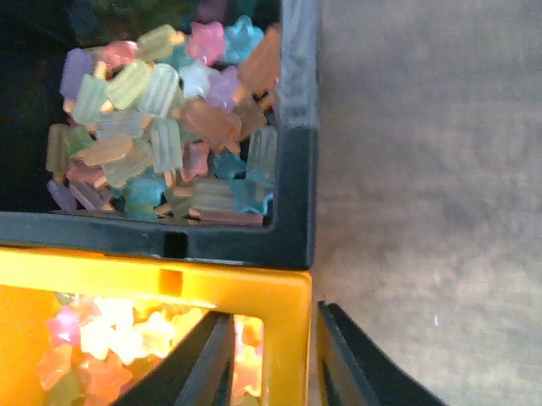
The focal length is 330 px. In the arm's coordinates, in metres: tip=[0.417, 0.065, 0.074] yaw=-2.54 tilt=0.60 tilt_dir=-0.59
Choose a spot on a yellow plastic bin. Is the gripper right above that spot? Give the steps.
Yellow plastic bin: pixel (275, 296)
Going straight down, the gripper lands at: (274, 322)
Error right in the picture ~ 0.005 m
Error up in the picture ~ 0.010 m
Picture right, in the arm's axes = (cos(yaw), sin(yaw)) = (cos(-2.54), sin(-2.54)) = (-0.824, -0.566)
Picture up, in the arm's axes = (-sin(yaw), cos(yaw)) = (0.566, -0.824)
Move = error right * picture right + error up * picture up = 0.005 * (-0.824, -0.566) + 0.010 * (0.566, -0.824) = (0.002, -0.011) m
New position = tip + move = (0.417, 0.065) + (0.002, -0.011) = (0.419, 0.054) m
Length of the move = sqrt(0.002**2 + (-0.011)**2) = 0.011 m
Lined up (within 0.02 m)? 0.011 < 0.02, so yes
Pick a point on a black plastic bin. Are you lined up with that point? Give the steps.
Black plastic bin: pixel (38, 35)
Going straight down, the gripper lands at: (274, 322)
Error right in the picture ~ -0.142 m
Error up in the picture ~ 0.135 m
Picture right, in the arm's axes = (cos(yaw), sin(yaw)) = (cos(-2.54), sin(-2.54)) = (-0.824, -0.566)
Picture up, in the arm's axes = (-sin(yaw), cos(yaw)) = (0.566, -0.824)
Move = error right * picture right + error up * picture up = -0.142 * (-0.824, -0.566) + 0.135 * (0.566, -0.824) = (0.193, -0.031) m
New position = tip + move = (0.417, 0.065) + (0.193, -0.031) = (0.610, 0.034) m
Length of the move = sqrt(0.193**2 + (-0.031)**2) = 0.195 m
Lined up (within 0.02 m)? 0.195 >= 0.02, so no
